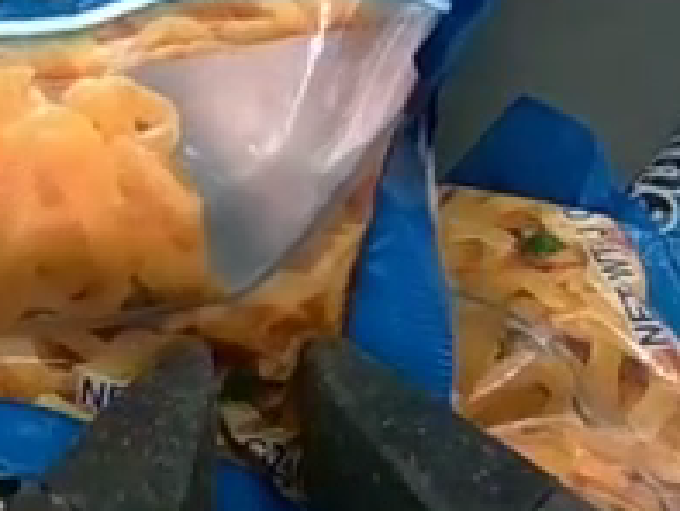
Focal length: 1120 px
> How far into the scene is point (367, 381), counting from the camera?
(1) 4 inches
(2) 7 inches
(1) 4 inches
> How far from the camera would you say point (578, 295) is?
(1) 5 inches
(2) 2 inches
(1) 5 inches
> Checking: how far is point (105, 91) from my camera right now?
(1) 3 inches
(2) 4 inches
(2) 4 inches
